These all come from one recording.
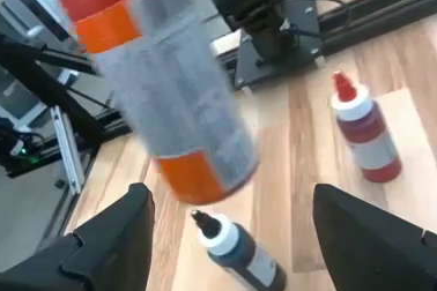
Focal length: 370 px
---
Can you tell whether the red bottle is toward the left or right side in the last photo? right
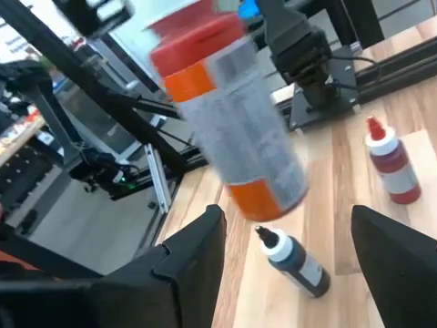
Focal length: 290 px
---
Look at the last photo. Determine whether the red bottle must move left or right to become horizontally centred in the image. left
